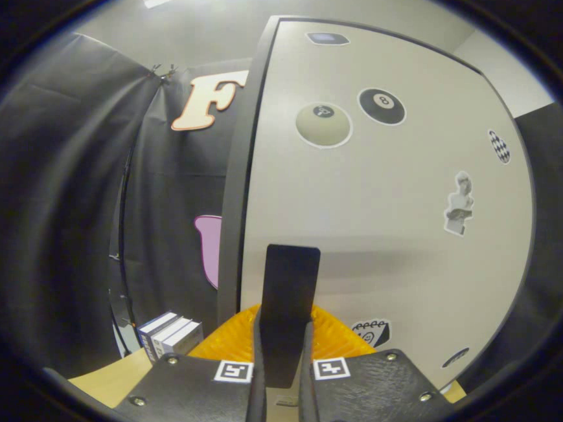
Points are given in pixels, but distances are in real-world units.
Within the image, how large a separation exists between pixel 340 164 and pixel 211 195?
1.677 feet

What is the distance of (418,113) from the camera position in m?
0.156

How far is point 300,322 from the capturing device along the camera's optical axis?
12.0cm

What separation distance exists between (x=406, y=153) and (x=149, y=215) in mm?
711

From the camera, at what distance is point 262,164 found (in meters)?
0.156

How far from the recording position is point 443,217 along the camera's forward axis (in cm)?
14.7

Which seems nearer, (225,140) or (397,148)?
(397,148)

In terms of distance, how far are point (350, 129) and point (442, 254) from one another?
5.79 inches

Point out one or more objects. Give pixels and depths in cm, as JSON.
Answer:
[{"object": "cabinet door", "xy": [381, 194], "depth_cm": 15.0}]

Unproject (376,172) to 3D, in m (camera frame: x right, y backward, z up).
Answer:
(0.074, -0.151, 0.035)

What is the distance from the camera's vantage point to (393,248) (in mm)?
146

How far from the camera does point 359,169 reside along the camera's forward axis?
5.99 inches

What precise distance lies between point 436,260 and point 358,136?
0.454ft

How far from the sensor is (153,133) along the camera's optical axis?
0.621 m

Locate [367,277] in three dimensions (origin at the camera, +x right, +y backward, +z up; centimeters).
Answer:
(6.6, -14.6, -5.8)

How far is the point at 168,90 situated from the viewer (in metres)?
0.634

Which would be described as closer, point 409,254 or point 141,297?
point 409,254
